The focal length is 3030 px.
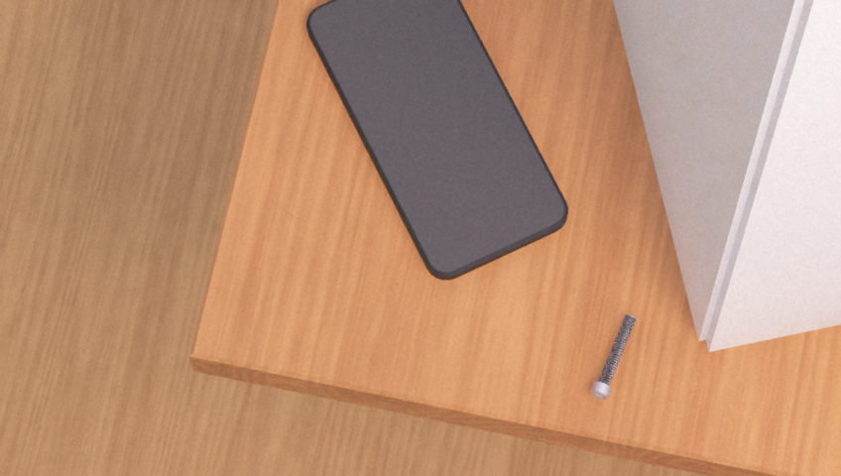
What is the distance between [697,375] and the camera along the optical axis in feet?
4.62

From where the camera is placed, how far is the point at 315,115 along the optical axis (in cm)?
145.0

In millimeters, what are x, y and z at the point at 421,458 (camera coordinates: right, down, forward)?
(1, 154, 2109)

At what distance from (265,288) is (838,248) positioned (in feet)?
0.93

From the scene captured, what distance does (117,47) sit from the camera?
86.87 inches

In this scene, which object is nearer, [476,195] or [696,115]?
[696,115]

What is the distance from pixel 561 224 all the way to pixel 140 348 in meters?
0.76

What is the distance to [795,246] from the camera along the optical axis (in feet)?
4.19

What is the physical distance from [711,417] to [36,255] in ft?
2.83

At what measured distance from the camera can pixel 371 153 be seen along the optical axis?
4.713ft

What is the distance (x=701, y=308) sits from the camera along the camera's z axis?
138.3 centimetres

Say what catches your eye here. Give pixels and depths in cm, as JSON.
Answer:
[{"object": "phone", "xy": [438, 129], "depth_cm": 143.9}]

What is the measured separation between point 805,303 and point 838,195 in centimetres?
15.4

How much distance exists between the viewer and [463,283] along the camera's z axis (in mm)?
1424

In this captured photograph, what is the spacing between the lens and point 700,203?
132.1 centimetres

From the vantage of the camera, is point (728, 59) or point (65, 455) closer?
point (728, 59)

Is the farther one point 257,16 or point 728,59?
point 257,16

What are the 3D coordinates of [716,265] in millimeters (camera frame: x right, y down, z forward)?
(128, 12, 1312)
